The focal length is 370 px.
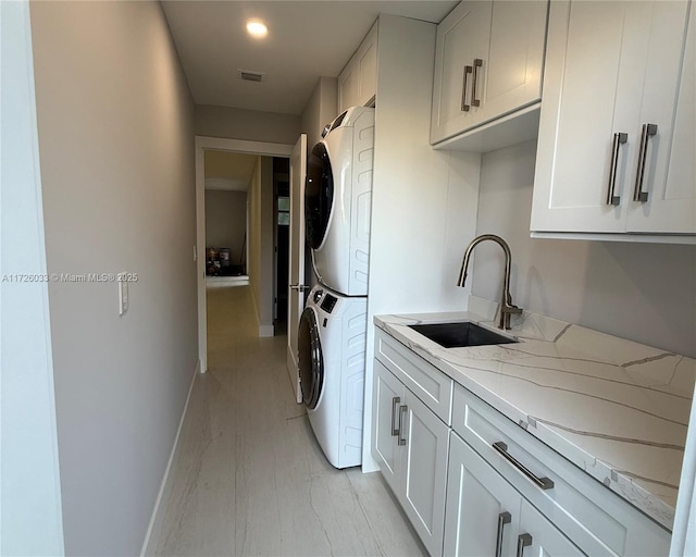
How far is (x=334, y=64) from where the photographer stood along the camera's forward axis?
2363 mm

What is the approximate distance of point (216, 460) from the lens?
7.06ft

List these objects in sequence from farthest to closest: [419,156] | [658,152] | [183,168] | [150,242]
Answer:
[183,168] → [419,156] → [150,242] → [658,152]

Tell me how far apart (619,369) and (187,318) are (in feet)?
8.68

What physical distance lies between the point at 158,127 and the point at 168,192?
361 mm

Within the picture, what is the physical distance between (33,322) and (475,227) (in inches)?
76.0

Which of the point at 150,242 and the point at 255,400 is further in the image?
the point at 255,400

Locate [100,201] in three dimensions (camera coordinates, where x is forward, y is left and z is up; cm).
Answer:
(105, 70, 22)

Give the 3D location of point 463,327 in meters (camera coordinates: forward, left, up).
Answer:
(1.93, -0.60, -0.26)

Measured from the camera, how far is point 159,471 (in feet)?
5.75

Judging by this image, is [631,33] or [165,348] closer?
[631,33]

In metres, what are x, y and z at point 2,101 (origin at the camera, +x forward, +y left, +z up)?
(0.65, 0.60, 0.31)

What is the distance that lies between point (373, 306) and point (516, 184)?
929mm

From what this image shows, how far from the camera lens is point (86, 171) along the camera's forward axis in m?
0.95

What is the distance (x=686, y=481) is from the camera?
49 cm

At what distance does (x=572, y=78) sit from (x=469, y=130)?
52cm

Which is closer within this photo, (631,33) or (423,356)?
(631,33)

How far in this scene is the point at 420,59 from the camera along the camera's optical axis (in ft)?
6.15

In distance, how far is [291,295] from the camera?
332 centimetres

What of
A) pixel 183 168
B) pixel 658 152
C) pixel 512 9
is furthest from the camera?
pixel 183 168

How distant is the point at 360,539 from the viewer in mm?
1639

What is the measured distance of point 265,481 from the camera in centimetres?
199

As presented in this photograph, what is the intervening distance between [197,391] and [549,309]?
2669mm
